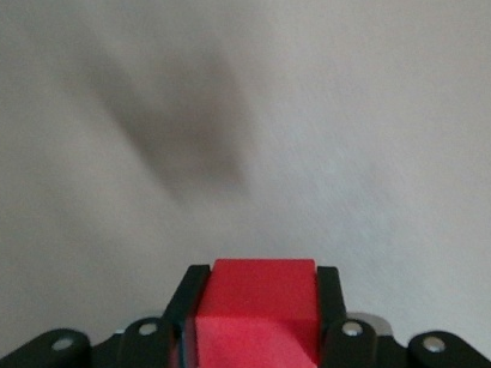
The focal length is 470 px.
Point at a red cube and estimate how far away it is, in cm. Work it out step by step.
Pixel: (258, 324)
Edges: (198, 338), (317, 338)
Apparent span = 317 - 198 = 119 px
Real span ≈ 3.3 cm
Distance = focal length · real span / apparent span = 470 · 3.3 / 119 = 13.0 cm
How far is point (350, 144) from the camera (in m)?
0.229
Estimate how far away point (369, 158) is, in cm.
23.3
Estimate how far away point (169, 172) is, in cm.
22.2
